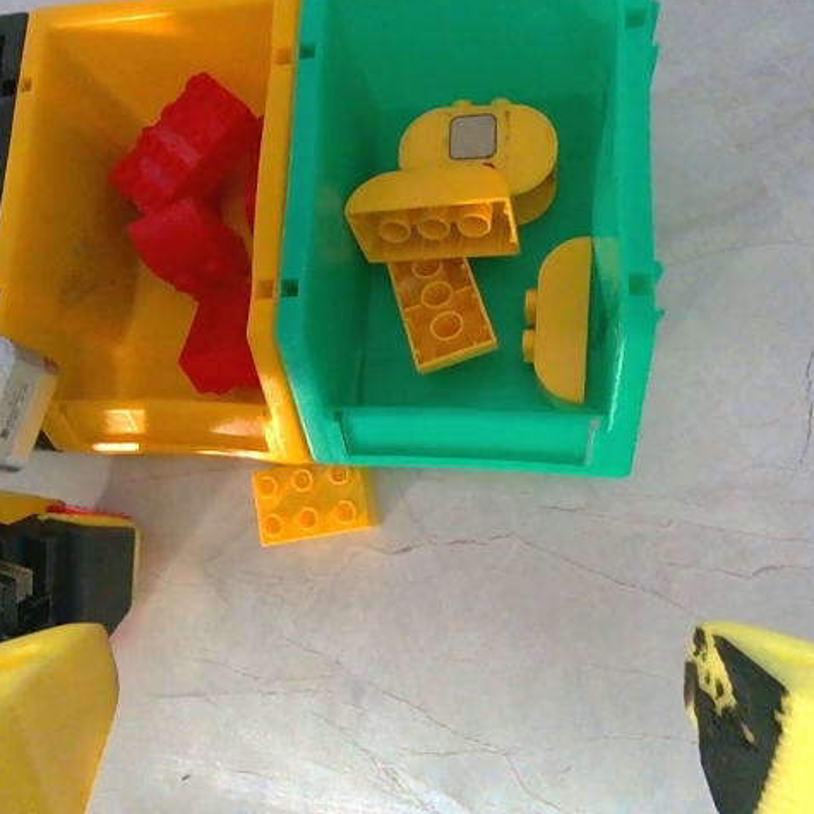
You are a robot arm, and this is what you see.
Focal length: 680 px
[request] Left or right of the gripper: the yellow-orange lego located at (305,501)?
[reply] Left.
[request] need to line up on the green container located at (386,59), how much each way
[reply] 0.1 in to the left, 3.1 in up.
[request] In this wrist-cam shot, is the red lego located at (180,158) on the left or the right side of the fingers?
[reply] Left.
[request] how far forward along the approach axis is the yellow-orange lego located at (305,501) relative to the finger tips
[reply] 6.5 in.
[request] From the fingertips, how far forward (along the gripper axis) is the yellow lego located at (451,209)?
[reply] 7.7 in.
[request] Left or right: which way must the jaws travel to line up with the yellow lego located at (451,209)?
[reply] Right.
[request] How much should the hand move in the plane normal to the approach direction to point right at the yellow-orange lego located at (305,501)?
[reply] 1.4 in to the left, 3.4 in down.
